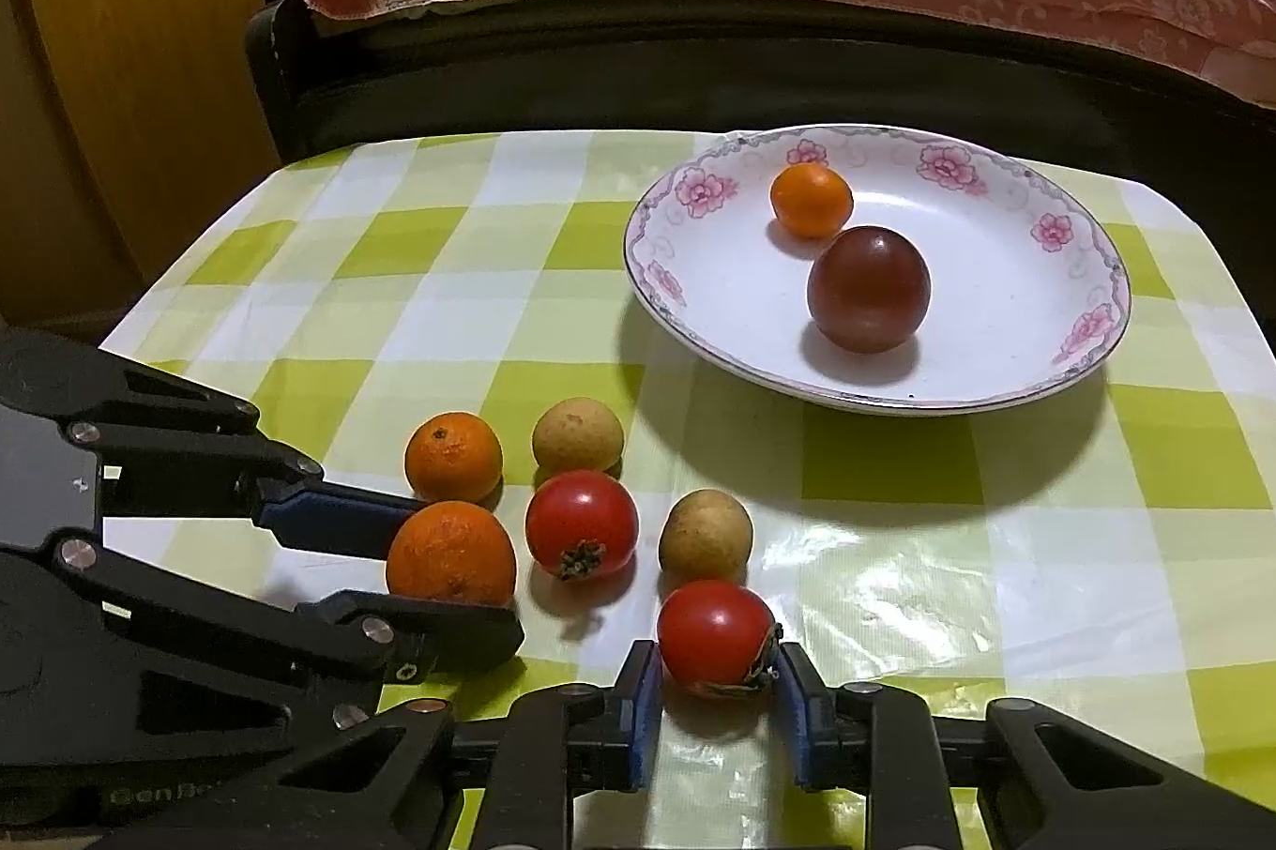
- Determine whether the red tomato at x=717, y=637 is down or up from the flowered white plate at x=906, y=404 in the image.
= down
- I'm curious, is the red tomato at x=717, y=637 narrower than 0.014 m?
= Nope.
